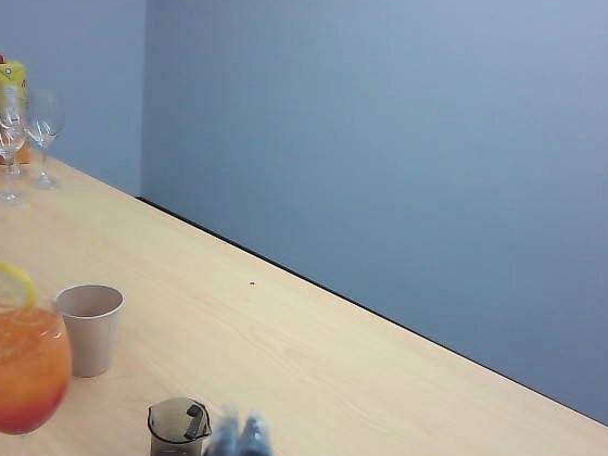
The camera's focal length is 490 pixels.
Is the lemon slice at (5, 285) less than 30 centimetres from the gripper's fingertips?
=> no
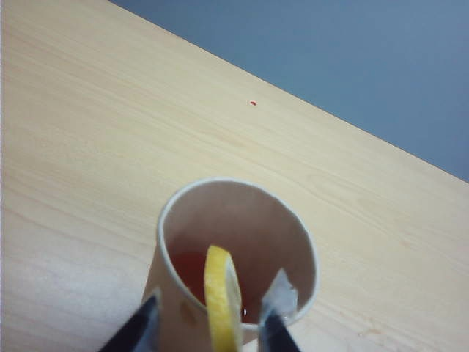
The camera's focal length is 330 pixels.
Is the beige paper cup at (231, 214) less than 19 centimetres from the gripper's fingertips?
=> yes
